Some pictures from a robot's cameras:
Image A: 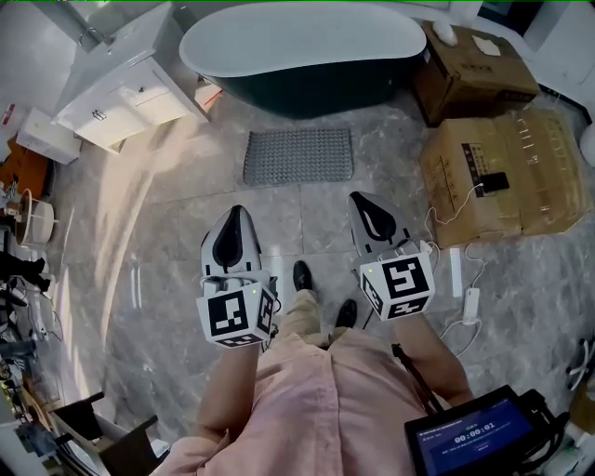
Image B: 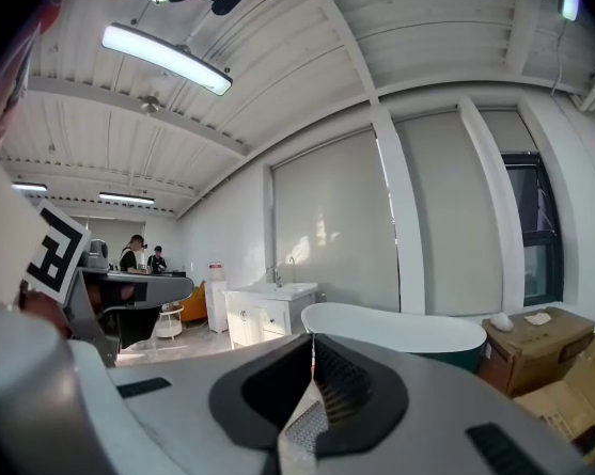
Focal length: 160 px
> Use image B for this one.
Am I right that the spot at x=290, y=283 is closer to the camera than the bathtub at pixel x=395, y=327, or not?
nope
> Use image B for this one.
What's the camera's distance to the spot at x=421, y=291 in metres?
1.11 m
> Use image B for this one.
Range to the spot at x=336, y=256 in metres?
1.76 m
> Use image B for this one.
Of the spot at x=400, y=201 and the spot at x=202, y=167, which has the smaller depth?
the spot at x=400, y=201
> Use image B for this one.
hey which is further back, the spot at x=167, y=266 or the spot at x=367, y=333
the spot at x=167, y=266
